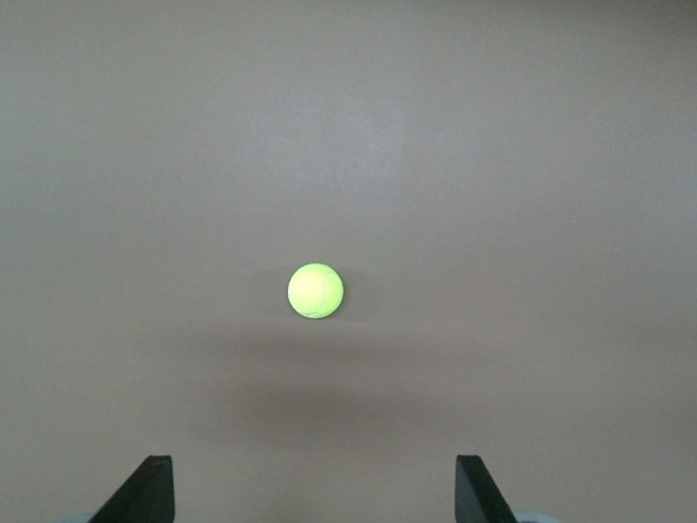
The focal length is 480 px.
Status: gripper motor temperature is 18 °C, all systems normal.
Input: For this frame, decide whether the end effector is aligned with the ball @ (315, 291) to within 2 cm.
Output: no
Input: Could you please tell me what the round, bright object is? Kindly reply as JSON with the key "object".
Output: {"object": "tennis ball"}
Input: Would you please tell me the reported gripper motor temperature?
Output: The reported gripper motor temperature is 18 °C.
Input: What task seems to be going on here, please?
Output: The gripper seems to be approaching a ball, perhaps to pick it up.
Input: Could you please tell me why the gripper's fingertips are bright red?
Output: They're actually black, not red.
Input: What is the projected distance from the fingertips to the ball @ (315, 291) along the approach direction? Roughly is fine. Reply in plain English.
Output: About 40 cm along the axis.
